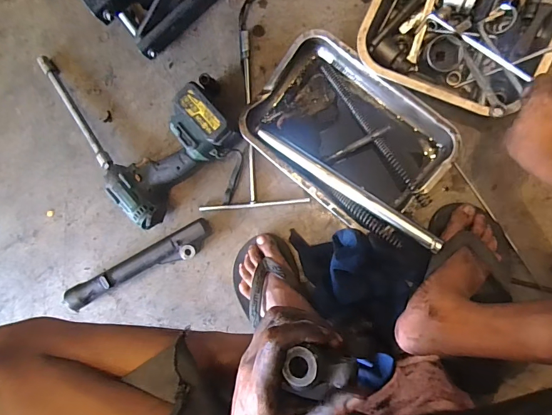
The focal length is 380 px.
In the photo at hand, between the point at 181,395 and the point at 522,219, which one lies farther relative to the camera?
the point at 522,219

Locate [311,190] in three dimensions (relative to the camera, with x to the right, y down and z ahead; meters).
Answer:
(0.058, -0.028, 0.614)

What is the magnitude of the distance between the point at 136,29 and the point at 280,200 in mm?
404

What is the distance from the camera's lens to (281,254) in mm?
628

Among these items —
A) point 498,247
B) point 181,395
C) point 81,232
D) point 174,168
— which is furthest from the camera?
point 81,232

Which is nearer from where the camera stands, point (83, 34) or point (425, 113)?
point (425, 113)

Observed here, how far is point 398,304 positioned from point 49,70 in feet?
2.529

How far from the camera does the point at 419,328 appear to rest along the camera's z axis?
1.736 ft

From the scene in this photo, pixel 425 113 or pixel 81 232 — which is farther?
pixel 81 232

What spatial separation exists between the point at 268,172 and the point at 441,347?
375 mm

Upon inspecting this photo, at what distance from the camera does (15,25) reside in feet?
2.451

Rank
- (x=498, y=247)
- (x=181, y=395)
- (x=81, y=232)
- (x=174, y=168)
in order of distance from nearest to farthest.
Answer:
(x=181, y=395)
(x=498, y=247)
(x=174, y=168)
(x=81, y=232)

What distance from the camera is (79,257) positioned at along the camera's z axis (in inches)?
29.32

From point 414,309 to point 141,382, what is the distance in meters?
0.371

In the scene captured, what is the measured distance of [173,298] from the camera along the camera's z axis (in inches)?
27.86

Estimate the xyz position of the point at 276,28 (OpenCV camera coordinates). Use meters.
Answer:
(0.001, -0.320, 0.678)

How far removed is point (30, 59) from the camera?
75.3 centimetres

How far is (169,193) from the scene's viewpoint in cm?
70.0

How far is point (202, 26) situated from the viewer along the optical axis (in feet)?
2.338

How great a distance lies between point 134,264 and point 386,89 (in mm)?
529

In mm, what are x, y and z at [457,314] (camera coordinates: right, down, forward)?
(233, 137, 485)

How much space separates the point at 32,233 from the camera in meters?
0.761

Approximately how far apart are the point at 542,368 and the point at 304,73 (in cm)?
59.4
